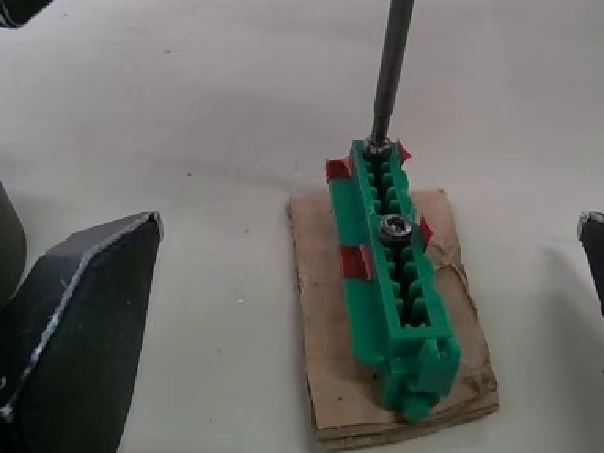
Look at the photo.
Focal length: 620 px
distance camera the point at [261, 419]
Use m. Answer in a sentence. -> From where the picture was taken, the point at [261, 419] is about 0.092 m away.
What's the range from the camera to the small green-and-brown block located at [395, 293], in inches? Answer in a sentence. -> Along the camera's viewing axis, the small green-and-brown block located at [395, 293] is 3.7 in out.
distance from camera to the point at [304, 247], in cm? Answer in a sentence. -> The point at [304, 247] has a depth from the camera of 11.0 cm.
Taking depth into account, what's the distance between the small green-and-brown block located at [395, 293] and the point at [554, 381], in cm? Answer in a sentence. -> The vector from the small green-and-brown block located at [395, 293] to the point at [554, 381] has a length of 2.9 cm.
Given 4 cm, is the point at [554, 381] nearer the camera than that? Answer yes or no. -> no
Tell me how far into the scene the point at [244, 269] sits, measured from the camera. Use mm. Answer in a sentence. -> Relative to the camera, the point at [244, 269] sits at a depth of 109 mm.
